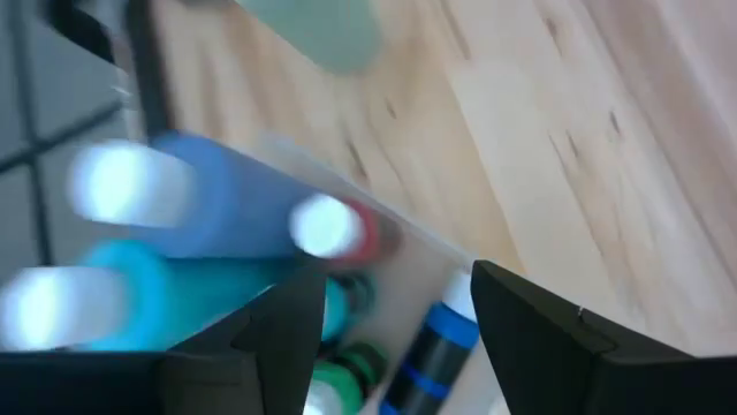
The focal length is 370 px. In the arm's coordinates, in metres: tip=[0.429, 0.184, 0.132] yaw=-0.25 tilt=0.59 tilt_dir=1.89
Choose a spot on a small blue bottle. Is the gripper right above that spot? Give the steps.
Small blue bottle: at (446, 339)
Spot straight below the gripper: (463, 269)
Error right in the picture ≈ -0.005 m
Error up in the picture ≈ -0.036 m
Picture right, in the arm's axes = (cos(yaw), sin(yaw)) = (cos(-0.25), sin(-0.25)) = (0.969, -0.247)
Picture up, in the arm's axes = (-sin(yaw), cos(yaw)) = (0.247, 0.969)
Move = error right × picture right + error up × picture up = -0.005 × (0.969, -0.247) + (-0.036) × (0.247, 0.969) = (-0.014, -0.034) m
New position = tip + move = (0.429, 0.184) + (-0.014, -0.034) = (0.415, 0.150) m
Length of the move = √((-0.014)² + (-0.034)²) = 0.037 m
Lined up (within 0.02 m)? 0.037 ≥ 0.02, so no
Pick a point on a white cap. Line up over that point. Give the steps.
White cap: at (131, 182)
Spot straight below the gripper: (463, 269)
Error right in the picture ≈ -0.088 m
Error up in the picture ≈ 0.030 m
Picture right, in the arm's axes = (cos(yaw), sin(yaw)) = (cos(-0.25), sin(-0.25)) = (0.969, -0.247)
Picture up, in the arm's axes = (-sin(yaw), cos(yaw)) = (0.247, 0.969)
Move = error right × picture right + error up × picture up = -0.088 × (0.969, -0.247) + 0.030 × (0.247, 0.969) = (-0.078, 0.051) m
New position = tip + move = (0.429, 0.184) + (-0.078, 0.051) = (0.351, 0.235) m
Length of the move = √((-0.078)² + 0.051²) = 0.093 m
Lined up to begin with (within 0.02 m)? 0.093 ≥ 0.02, so no
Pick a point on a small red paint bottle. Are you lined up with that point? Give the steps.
Small red paint bottle: at (341, 231)
Spot straight below the gripper: (463, 269)
Error right in the picture ≈ -0.040 m
Error up in the picture ≈ 0.018 m
Picture right, in the arm's axes = (cos(yaw), sin(yaw)) = (cos(-0.25), sin(-0.25)) = (0.969, -0.247)
Picture up, in the arm's axes = (-sin(yaw), cos(yaw)) = (0.247, 0.969)
Move = error right × picture right + error up × picture up = -0.040 × (0.969, -0.247) + 0.018 × (0.247, 0.969) = (-0.034, 0.027) m
New position = tip + move = (0.429, 0.184) + (-0.034, 0.027) = (0.395, 0.211) m
Length of the move = √((-0.034)² + 0.027²) = 0.043 m
Lined up (within 0.02 m)? 0.043 ≥ 0.02, so no
